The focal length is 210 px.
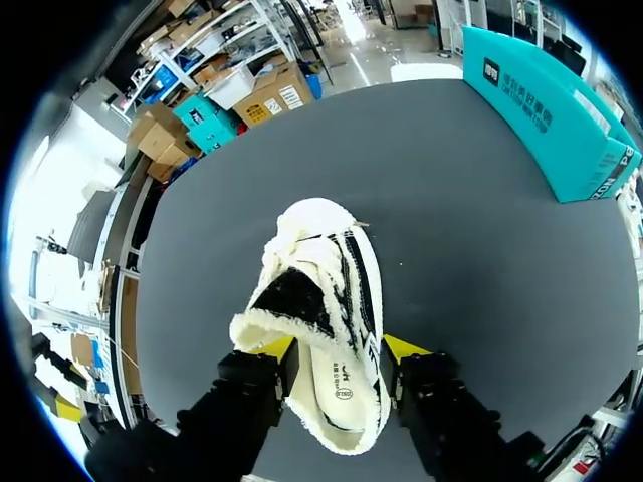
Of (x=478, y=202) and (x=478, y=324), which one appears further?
(x=478, y=202)

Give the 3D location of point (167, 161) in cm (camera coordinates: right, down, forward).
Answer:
(-146.6, -83.2, 125.8)

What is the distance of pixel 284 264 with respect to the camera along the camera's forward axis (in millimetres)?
140

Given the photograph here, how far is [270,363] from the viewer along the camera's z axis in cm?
7.6

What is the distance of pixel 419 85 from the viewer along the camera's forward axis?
0.30 meters

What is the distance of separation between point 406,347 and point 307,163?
0.973ft

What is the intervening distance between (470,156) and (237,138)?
0.50 m

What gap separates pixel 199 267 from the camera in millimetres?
314

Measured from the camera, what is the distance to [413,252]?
0.697 feet

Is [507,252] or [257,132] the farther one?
[257,132]

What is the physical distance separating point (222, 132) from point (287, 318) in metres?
1.65

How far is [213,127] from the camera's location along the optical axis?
1118 millimetres

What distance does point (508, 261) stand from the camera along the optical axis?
17.2 centimetres

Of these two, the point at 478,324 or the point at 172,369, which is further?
the point at 172,369

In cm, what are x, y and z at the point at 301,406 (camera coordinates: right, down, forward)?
(-3.0, 13.3, 15.2)

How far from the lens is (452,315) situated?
0.18m

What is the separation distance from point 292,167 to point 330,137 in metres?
0.08

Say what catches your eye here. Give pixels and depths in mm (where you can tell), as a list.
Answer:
- teal box (549, 105)
- pale insole (340, 388): 172 mm
- shoe (322, 301): 115 mm
